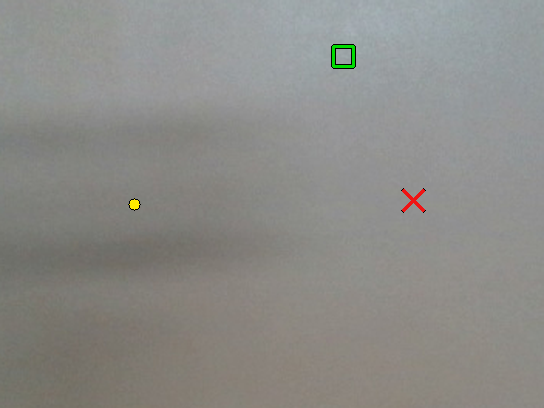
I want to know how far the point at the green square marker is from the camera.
538 mm.
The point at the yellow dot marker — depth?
567 mm.
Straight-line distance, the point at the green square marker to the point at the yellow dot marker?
235 mm.
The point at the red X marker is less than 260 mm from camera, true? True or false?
False.
